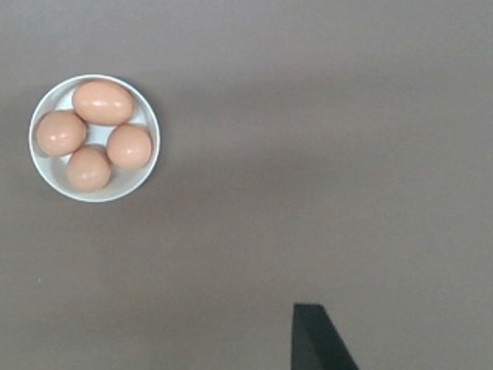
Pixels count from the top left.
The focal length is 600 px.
Is the orange-brown egg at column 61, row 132 less broad than 20mm?
=> No.
State which way the white bowl at column 123, row 181 must move sideways for it to be horizontally centred in the photo.
=> Right.
The spot occupied by the white bowl at column 123, row 181 is where the orange-brown egg at column 61, row 132 needs to end up; what move in the camera's left/right, up/down and forward/back directions gets it there? No need to be exact.
=> Right 55mm, down 46mm, forward 18mm.
